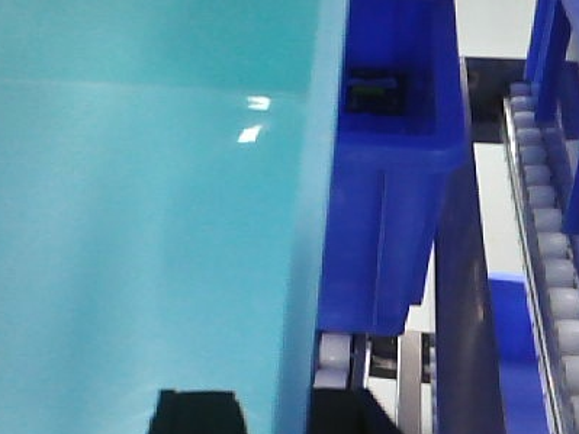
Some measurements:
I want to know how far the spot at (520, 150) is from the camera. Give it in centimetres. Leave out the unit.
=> 68.5
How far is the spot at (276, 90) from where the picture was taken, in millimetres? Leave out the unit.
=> 246
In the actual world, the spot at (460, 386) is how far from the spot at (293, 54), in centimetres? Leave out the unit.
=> 33.3
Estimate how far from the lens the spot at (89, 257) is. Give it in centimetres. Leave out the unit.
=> 21.5
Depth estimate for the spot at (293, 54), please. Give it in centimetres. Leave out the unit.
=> 24.8
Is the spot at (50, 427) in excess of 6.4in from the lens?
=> yes
